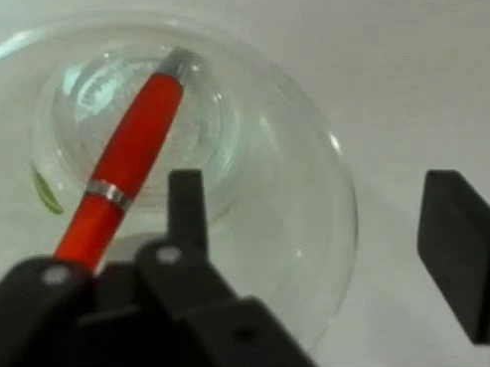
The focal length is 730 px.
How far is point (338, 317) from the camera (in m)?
0.243
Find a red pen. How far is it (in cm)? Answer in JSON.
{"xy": [134, 147], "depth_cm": 18.8}
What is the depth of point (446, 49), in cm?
21.1
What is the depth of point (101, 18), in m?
0.209
